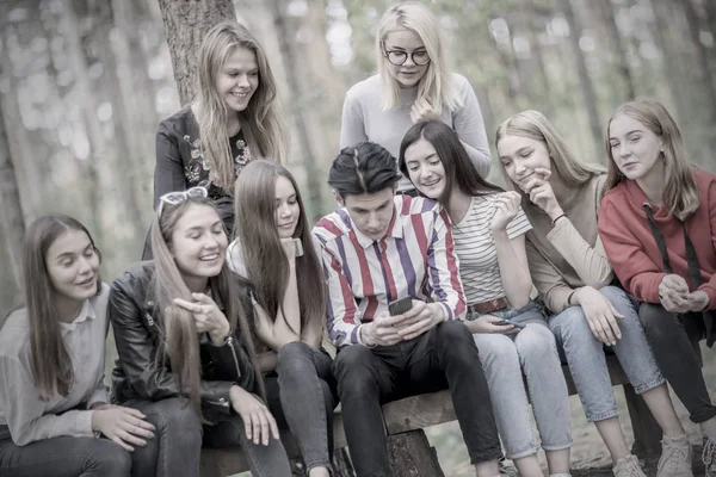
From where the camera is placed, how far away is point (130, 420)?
2549mm

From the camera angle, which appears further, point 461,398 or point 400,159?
point 400,159

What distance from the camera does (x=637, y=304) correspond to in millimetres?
2939

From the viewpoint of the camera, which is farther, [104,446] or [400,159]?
[400,159]

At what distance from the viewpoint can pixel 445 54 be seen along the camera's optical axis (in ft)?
10.8

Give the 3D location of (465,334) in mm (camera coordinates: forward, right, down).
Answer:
(2619, 330, 294)

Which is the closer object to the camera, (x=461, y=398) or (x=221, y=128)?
(x=461, y=398)

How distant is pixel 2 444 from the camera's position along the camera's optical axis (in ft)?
8.49

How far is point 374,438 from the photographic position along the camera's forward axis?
2.52 metres

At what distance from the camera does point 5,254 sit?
23.2 feet

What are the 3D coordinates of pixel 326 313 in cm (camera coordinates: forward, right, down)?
(291, -11, 25)

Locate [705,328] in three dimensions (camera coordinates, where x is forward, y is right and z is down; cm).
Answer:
(294, 120, 31)

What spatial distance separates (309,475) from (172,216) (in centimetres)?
93

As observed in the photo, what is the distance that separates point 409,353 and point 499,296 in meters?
0.47

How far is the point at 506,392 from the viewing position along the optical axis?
2652mm

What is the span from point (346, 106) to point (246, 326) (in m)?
1.11

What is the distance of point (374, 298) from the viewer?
114 inches

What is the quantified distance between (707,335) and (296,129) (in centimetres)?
490

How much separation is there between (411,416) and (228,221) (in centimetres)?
102

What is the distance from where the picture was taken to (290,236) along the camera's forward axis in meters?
2.94

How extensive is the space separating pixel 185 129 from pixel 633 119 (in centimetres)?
164
